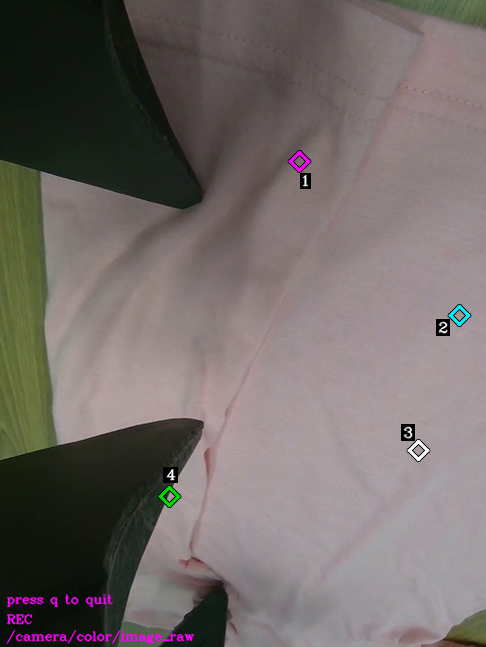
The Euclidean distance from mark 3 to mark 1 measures 6.3 in.
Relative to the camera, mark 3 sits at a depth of 8.2 in.
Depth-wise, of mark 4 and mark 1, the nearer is mark 1.
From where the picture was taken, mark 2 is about 6.2 in away.
